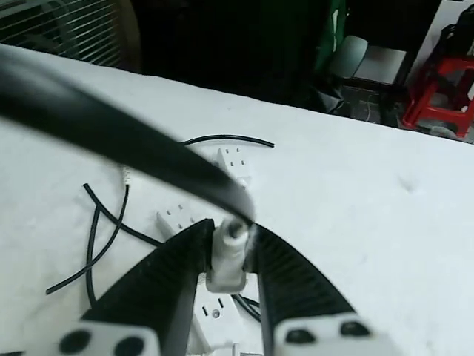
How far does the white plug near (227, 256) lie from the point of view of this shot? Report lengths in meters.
The camera is 0.122 m from the white plug near (227, 256).
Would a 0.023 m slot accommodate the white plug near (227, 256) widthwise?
Yes
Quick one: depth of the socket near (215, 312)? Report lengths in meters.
Depth: 0.234 m.
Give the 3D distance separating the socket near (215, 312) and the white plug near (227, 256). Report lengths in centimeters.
That's roughly 13.0 cm.
